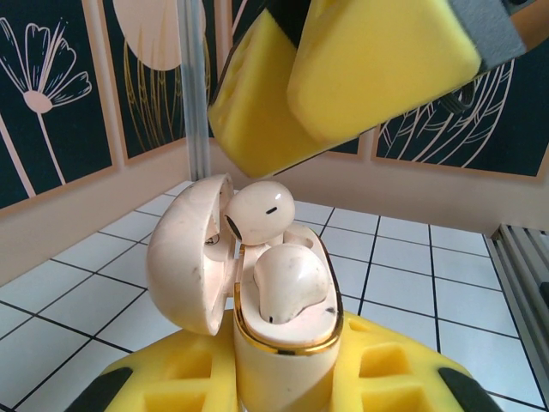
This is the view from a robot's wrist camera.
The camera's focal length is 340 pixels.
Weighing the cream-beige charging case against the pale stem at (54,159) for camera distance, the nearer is the cream-beige charging case.
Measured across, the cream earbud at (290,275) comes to 1.4 centimetres.
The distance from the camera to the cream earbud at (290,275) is 6.5 centimetres.
